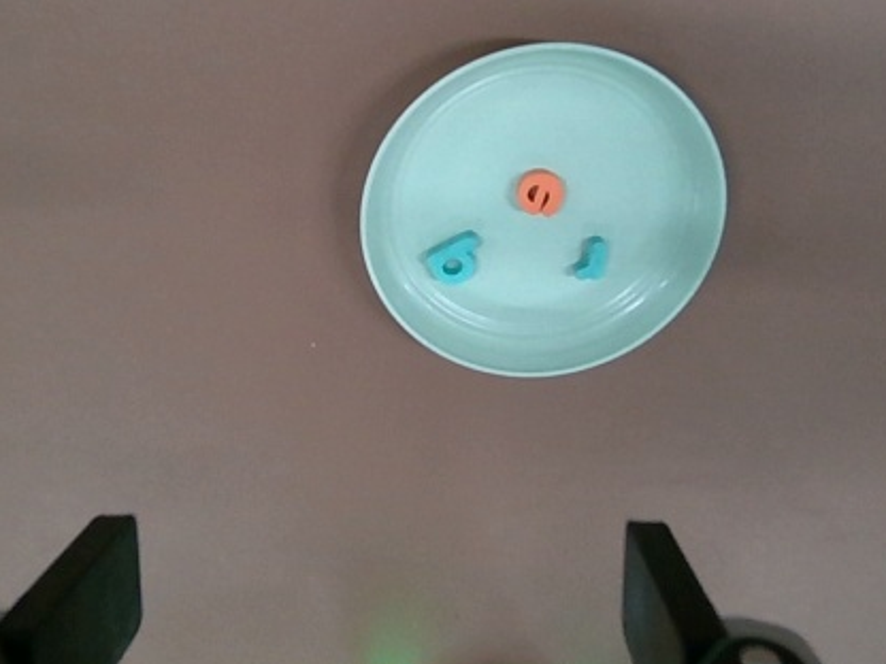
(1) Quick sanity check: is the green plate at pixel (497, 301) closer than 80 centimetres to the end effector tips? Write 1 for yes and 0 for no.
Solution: 1
